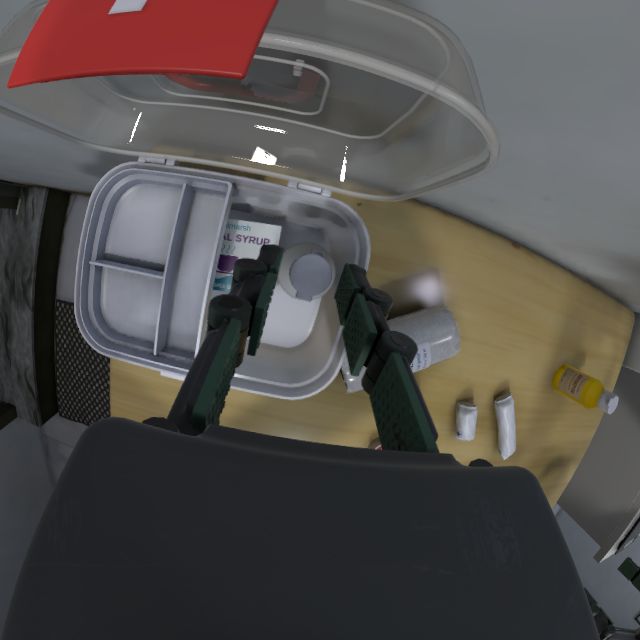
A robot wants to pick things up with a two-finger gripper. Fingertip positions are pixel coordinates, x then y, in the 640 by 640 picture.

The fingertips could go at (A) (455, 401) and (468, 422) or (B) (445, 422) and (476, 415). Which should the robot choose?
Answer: B

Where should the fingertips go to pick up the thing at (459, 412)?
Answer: [[439, 428], [480, 414]]

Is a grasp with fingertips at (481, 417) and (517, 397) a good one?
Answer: Yes

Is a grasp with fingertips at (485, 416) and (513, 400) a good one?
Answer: Yes

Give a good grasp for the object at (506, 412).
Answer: [[482, 436], [519, 421]]

